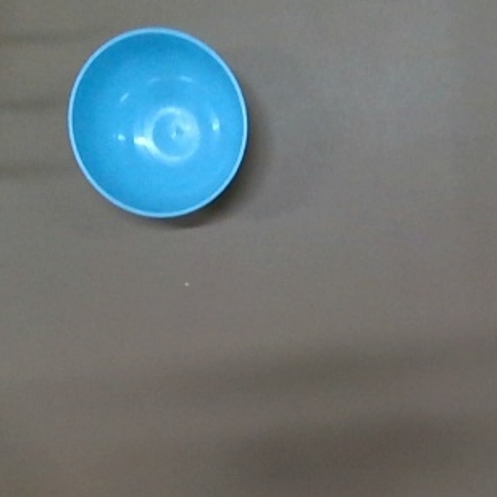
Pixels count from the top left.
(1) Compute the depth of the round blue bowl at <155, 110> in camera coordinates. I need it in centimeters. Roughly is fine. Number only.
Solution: 50
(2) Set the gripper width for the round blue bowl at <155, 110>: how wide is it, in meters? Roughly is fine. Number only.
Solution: 0.13
